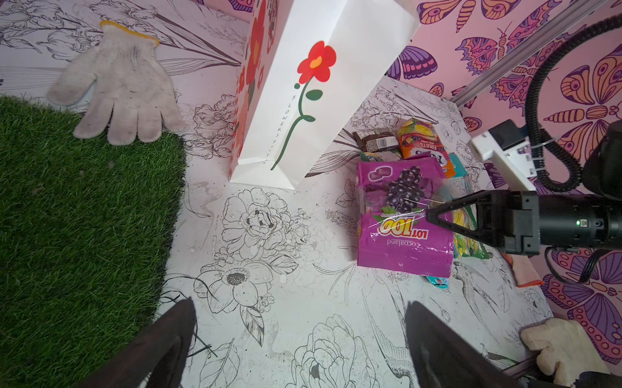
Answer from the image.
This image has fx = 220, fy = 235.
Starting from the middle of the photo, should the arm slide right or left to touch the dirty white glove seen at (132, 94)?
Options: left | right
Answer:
left
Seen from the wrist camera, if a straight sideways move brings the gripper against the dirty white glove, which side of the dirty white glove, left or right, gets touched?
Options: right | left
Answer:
right
